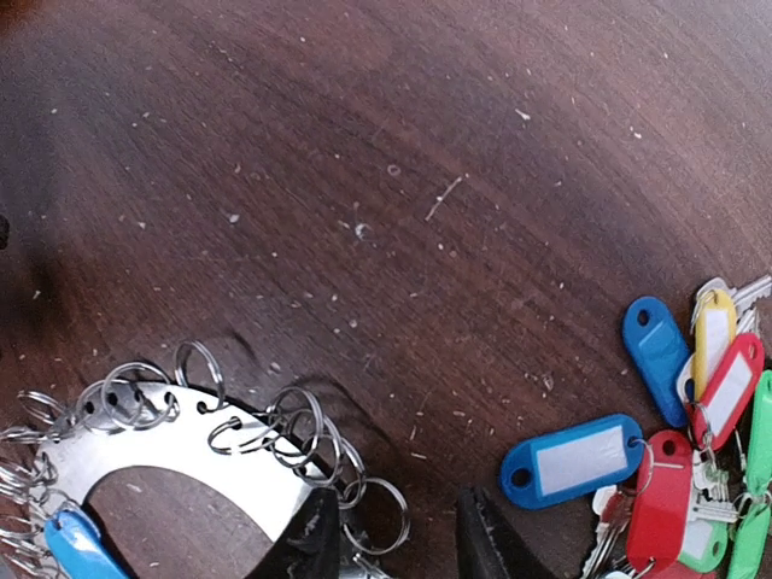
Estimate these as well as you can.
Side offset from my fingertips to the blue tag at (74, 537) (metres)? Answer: Left: 0.118 metres
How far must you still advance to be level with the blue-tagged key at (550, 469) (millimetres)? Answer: Roughly 14 millimetres
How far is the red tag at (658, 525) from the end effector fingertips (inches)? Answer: Roughly 3.4 inches
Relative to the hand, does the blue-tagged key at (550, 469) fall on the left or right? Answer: Right
